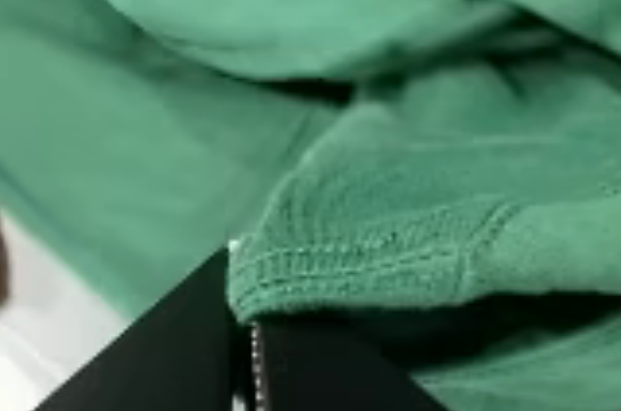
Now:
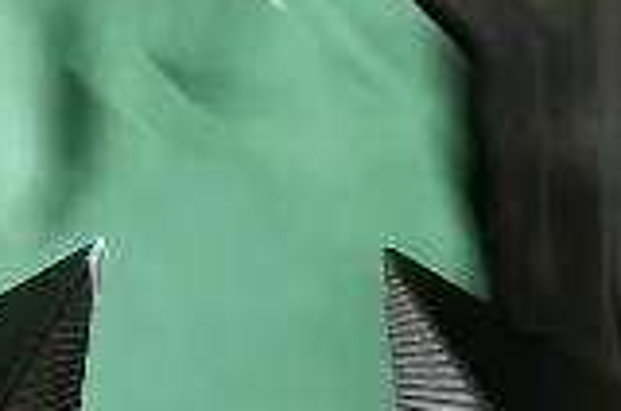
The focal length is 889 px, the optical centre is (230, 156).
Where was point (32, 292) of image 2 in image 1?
on the gripper
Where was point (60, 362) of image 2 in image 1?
on the gripper
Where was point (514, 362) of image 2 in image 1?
on the gripper
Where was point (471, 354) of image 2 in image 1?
on the gripper
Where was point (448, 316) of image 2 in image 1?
on the gripper
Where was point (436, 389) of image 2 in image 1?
on the gripper
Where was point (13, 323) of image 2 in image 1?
on the gripper
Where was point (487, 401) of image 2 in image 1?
on the gripper
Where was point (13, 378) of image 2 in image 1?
on the gripper
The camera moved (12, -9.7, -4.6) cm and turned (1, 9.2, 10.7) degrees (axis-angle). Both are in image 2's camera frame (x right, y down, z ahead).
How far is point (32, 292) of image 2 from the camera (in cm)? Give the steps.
Same point in image 1: it moves with the camera, so can't triangulate
Depth ≈ 14.1 cm
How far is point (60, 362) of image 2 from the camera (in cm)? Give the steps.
Same point in image 1: it moves with the camera, so can't triangulate
Depth ≈ 14.2 cm
